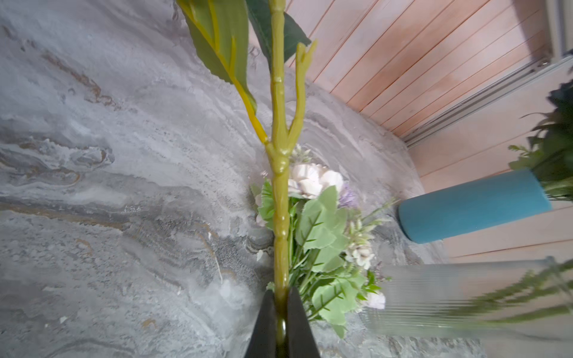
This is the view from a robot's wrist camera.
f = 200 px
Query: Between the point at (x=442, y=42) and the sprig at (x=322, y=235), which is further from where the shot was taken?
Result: Probably the point at (x=442, y=42).
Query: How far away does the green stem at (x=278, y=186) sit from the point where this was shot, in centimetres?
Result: It's about 8.9 centimetres away.
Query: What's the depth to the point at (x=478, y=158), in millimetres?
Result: Estimated at 610 millimetres.
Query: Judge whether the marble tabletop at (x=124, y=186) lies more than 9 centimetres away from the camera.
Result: Yes.
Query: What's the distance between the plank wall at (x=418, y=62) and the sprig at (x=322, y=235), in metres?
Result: It's about 0.560 metres.
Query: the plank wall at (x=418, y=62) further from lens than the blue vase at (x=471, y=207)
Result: Yes.
